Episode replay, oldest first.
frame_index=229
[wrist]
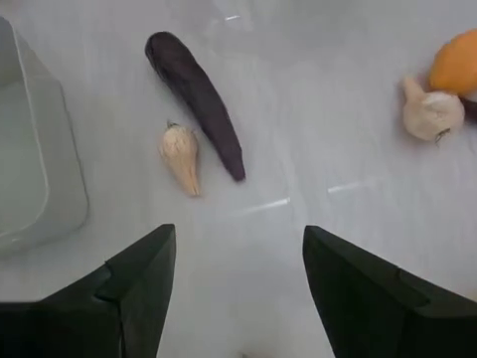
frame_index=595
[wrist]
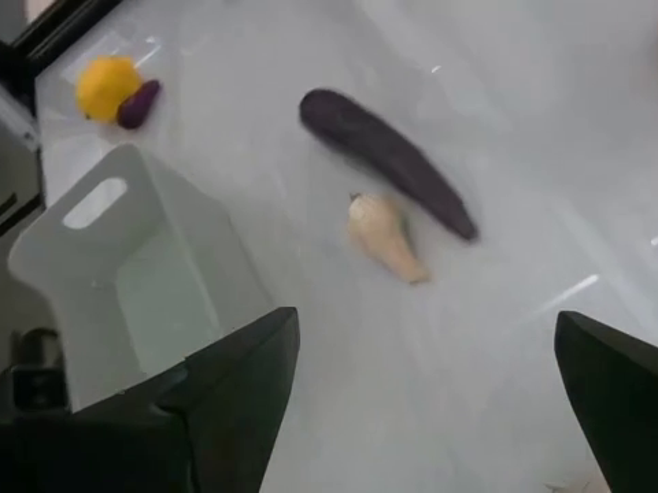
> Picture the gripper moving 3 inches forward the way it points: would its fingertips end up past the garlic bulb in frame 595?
Nope.
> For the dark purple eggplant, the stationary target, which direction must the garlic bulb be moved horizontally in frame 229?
Left.
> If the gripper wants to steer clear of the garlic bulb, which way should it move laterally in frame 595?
Right.
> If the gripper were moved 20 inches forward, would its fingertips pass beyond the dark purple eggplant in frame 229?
Yep.
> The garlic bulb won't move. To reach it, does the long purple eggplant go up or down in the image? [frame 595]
Down.
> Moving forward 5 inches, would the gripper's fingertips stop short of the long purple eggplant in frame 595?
Yep.
